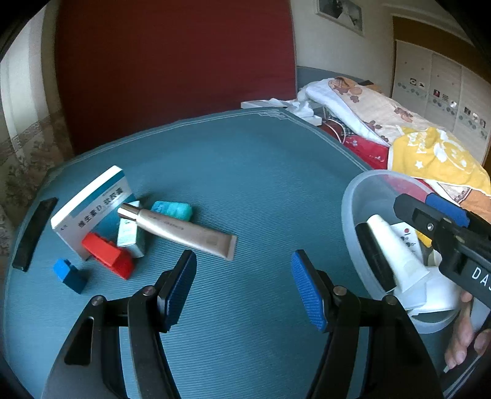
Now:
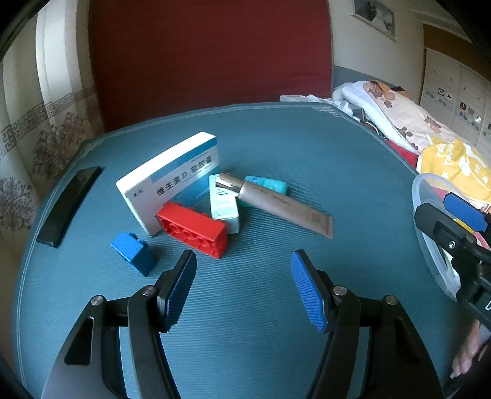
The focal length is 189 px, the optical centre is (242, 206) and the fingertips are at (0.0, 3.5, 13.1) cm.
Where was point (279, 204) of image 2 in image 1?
[171, 229]
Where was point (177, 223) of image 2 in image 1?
[92, 251]
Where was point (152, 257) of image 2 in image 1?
[82, 279]
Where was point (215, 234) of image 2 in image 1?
[112, 260]
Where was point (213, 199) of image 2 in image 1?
[121, 227]
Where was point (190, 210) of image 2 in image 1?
[100, 239]
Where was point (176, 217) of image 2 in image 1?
[91, 246]
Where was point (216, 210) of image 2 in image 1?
[121, 238]
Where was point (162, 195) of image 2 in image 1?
[84, 227]
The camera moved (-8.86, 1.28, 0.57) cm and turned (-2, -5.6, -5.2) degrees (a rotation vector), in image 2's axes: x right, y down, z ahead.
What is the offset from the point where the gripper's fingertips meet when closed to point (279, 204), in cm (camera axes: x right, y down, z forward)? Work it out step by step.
Match in image 1: (171, 229)
Lens distortion: small
Without the rotation = (171, 229) rotated by (2, 5.6, 5.2) degrees = (190, 216)
Disparity in x = 190 - 279 = -89 px
Pixels from centre = 190 - 242 = -52 px
Depth = (focal length * move right - pixels from centre * move ahead) / disparity = (189 * (-8.86) - (-52) * 0.57) / (-89) = (-1674.54 - (-29.64)) / (-89) = -1644.9 / (-89) = 18.5 cm
Right of the camera = (x - centre x) * depth / focal length = (279 - 242) * 18.5 / 189 = 3.6 cm
Down from the camera = (y - centre y) * depth / focal length = (204 - 206) * 18.5 / 189 = -0.2 cm
From the fingertips = (right, down, depth) - fingertips = (3.6, -0.2, 18.5) - (0.0, 3.5, 13.1) = (3.6, -3.7, 5.4) cm
Between the fingers? no
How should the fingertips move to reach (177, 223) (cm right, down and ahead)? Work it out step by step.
Match in image 1: (92, 251)
Lens distortion: too large to triangulate
Depth: about 15.5 cm
Right of the camera: about -5.5 cm
Down from the camera: about 1.5 cm
From the fingertips = (right, down, depth) - fingertips = (-5.5, 1.5, 15.5) - (0.0, 3.5, 13.1) = (-5.5, -2.0, 2.4) cm
Between the fingers? no
